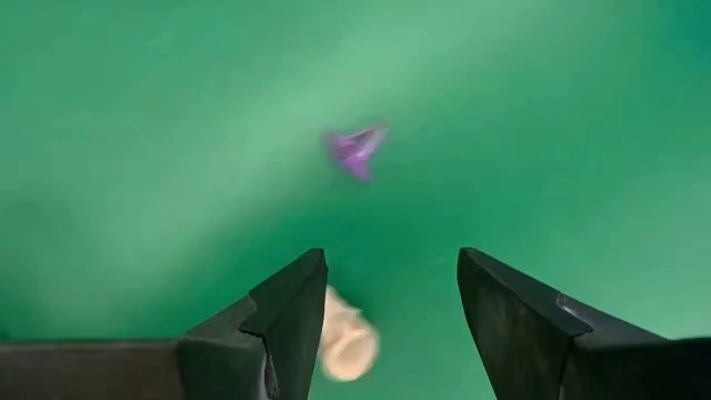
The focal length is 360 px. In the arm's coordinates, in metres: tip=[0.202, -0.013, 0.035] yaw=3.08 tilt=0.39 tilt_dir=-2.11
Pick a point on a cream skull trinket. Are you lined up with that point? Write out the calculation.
Cream skull trinket: pixel (347, 339)
Where the gripper would land: (392, 265)
Offset right in the image ≈ -0.014 m
Offset up in the image ≈ -0.021 m
Image right, in the arm's axes = (cos(yaw), sin(yaw)) = (cos(3.08), sin(3.08)) = (-0.998, 0.062)
Image up, in the arm's axes = (-sin(yaw), cos(yaw)) = (-0.062, -0.998)
Move = offset right · image right + offset up · image up = -0.014 · (-0.998, 0.062) + (-0.021) · (-0.062, -0.998) = (0.015, 0.020) m
Goal = tip + move = (0.202, -0.013) + (0.015, 0.020) = (0.217, 0.007) m
Distance to move = √(0.015² + 0.020²) = 0.025 m
Lined up (within 0.02 m)? 0.025 ≥ 0.02, so no
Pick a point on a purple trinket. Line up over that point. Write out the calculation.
Purple trinket: pixel (356, 150)
Where the gripper would land: (392, 265)
Offset right in the image ≈ -0.012 m
Offset up in the image ≈ 0.034 m
Image right, in the arm's axes = (cos(yaw), sin(yaw)) = (cos(3.08), sin(3.08)) = (-0.998, 0.062)
Image up, in the arm's axes = (-sin(yaw), cos(yaw)) = (-0.062, -0.998)
Move = offset right · image right + offset up · image up = -0.012 · (-0.998, 0.062) + 0.034 · (-0.062, -0.998) = (0.010, -0.035) m
Goal = tip + move = (0.202, -0.013) + (0.010, -0.035) = (0.212, -0.048) m
Distance to move = √(0.010² + (-0.035)²) = 0.036 m
Lined up already (within 0.02 m)? 0.036 ≥ 0.02, so no
